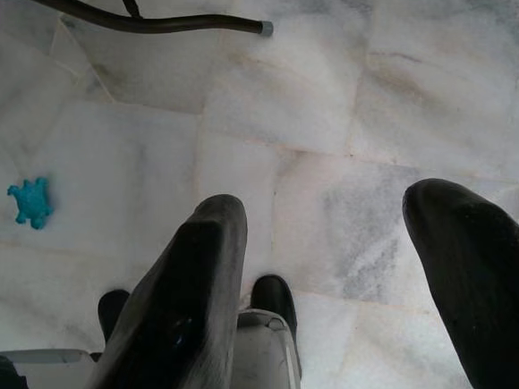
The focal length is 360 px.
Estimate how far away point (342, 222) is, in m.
0.646
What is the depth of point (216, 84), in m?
0.677
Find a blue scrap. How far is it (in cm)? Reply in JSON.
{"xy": [31, 198], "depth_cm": 64.4}
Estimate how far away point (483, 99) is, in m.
0.664
